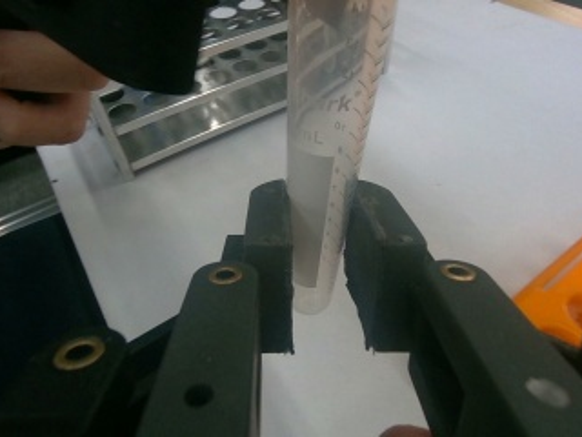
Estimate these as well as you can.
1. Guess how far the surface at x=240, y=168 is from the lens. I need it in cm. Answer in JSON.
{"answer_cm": 27.8}
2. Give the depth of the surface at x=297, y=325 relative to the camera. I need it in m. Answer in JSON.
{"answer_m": 0.199}
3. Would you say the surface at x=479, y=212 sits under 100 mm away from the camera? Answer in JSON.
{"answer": false}
